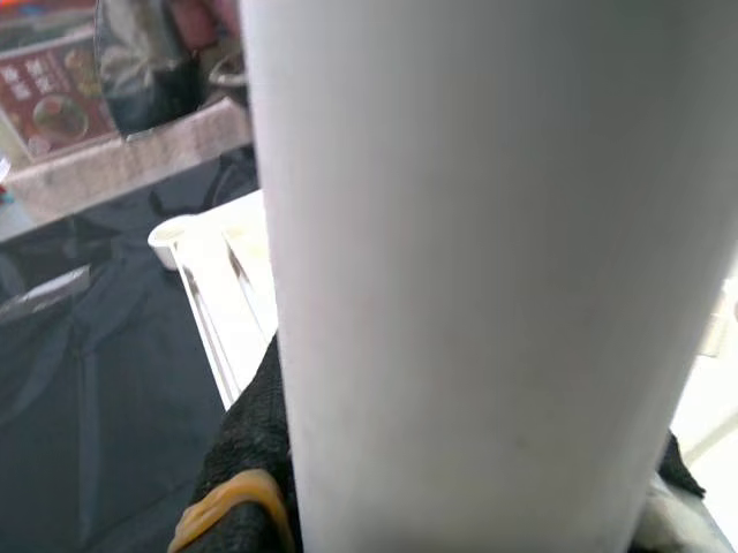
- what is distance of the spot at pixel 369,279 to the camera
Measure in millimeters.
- The range from the camera to the spot at pixel 369,279 is 69 millimetres.
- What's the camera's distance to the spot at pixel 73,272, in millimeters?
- The z-distance from the camera to the spot at pixel 73,272 is 528 millimetres.
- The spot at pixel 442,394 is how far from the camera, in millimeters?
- The spot at pixel 442,394 sits 66 millimetres from the camera.
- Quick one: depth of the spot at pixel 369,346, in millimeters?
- The spot at pixel 369,346 lies at roughly 71 millimetres from the camera.
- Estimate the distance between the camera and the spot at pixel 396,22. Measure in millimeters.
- Looking through the camera, the spot at pixel 396,22 is about 55 millimetres away.
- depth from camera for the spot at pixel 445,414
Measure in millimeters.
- The z-distance from the camera to the spot at pixel 445,414 is 68 millimetres.
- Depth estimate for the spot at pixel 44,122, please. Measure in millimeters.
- In camera coordinates, the spot at pixel 44,122 has a depth of 888 millimetres.
